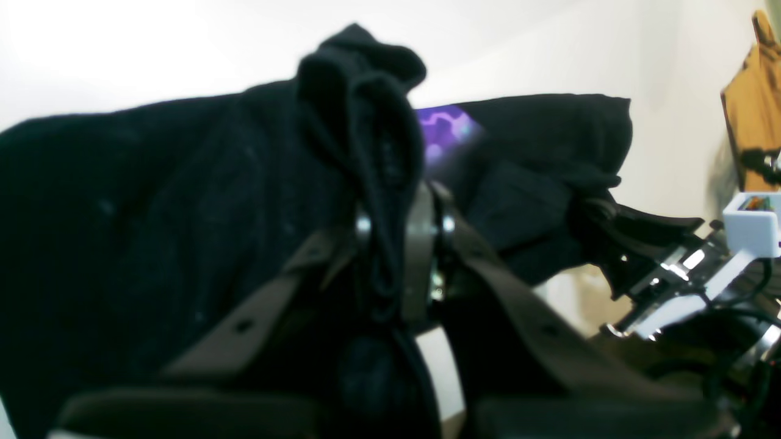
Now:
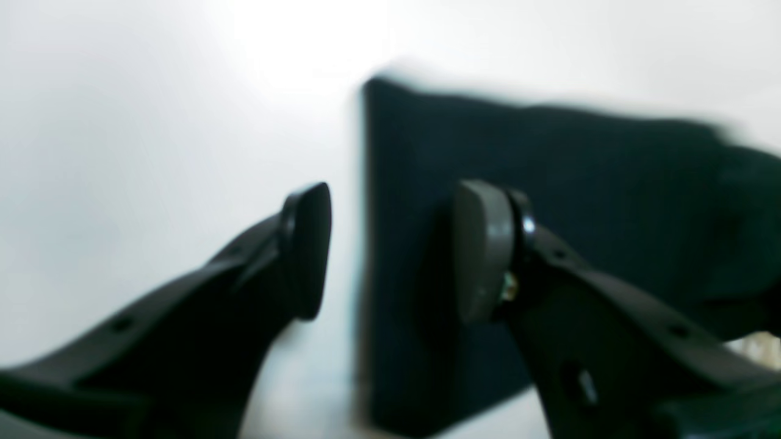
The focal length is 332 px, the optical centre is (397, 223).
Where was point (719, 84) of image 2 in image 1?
[455, 46]
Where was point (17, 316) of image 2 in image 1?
out of view
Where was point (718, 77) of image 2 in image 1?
[452, 40]
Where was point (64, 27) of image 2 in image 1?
out of view
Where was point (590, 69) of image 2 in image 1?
[283, 64]
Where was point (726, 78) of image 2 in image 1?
[462, 39]
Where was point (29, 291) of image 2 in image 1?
out of view
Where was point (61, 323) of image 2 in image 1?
out of view
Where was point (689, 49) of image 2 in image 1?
[406, 19]
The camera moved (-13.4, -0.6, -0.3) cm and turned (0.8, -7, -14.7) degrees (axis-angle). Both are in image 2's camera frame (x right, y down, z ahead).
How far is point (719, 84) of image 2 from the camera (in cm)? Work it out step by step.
Same point in image 1: (455, 46)
Lens distortion: small
Corrected for the turn = (455, 46) rotated by (-0.8, 7, 14.7) degrees = (541, 72)
Parallax in x = 541 - 719 = -178 px
Pixels from centre = 541 - 397 = 144 px
Depth = (focal length * move right - pixels from centre * move ahead) / parallax = (332 * (-13.4) - 144 * (-0.3)) / (-178) = (-4448.8 - (-43.2)) / (-178) = -4405.6 / (-178) = 24.8 cm
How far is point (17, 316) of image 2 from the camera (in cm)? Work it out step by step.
Same point in image 1: out of view, so can't triangulate
Estimated depth ≈ 11.8 cm
